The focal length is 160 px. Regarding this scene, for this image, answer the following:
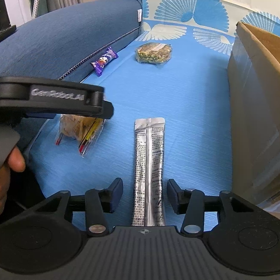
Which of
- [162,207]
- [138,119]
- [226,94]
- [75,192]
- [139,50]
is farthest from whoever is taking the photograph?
[139,50]

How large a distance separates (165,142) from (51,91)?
15.0 centimetres

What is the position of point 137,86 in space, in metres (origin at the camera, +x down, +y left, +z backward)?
(-0.099, 0.004, -0.286)

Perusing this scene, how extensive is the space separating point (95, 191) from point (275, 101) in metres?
0.14

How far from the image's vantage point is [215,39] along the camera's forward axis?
439mm

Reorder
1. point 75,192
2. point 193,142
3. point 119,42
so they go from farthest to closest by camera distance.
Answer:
1. point 119,42
2. point 193,142
3. point 75,192

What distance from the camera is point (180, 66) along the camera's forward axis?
32.9 cm

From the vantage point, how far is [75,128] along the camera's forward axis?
0.19 meters

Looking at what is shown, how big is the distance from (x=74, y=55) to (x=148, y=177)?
0.911ft

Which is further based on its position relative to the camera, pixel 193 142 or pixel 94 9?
pixel 94 9

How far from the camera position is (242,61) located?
0.626ft

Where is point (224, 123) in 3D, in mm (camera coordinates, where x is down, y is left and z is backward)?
(-27, -130, -223)

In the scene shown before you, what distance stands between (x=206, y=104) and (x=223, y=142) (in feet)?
0.26

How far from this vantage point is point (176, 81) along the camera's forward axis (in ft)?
0.96

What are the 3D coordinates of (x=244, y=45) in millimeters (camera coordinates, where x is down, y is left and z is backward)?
(-150, -162, -181)

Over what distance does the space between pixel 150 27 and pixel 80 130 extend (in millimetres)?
541

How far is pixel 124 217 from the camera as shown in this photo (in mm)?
152

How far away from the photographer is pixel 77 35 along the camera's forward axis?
262 mm

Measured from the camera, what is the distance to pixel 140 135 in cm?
20.5

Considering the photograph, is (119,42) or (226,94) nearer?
(226,94)

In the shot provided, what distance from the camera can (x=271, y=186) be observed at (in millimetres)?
82

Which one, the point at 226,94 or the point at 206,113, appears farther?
the point at 226,94

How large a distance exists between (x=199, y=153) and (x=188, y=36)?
1.564ft
